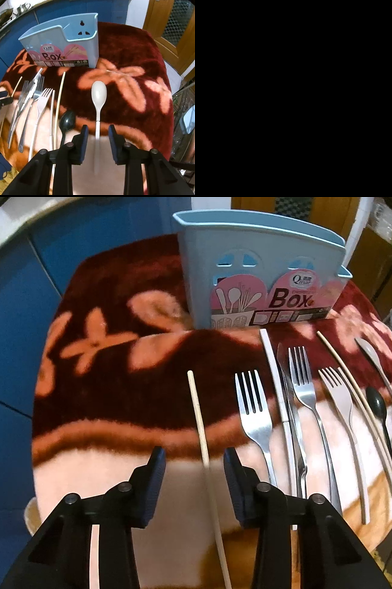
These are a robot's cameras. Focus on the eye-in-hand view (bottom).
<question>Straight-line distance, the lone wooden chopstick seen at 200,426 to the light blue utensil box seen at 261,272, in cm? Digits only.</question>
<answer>13.1</answer>
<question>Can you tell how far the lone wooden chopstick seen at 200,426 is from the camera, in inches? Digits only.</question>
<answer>5.3</answer>
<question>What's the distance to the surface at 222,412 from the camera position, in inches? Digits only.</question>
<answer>5.6</answer>
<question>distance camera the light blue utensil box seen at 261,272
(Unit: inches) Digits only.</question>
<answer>4.7</answer>
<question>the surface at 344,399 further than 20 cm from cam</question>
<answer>No</answer>
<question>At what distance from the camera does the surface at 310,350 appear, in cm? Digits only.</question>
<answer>16.2</answer>
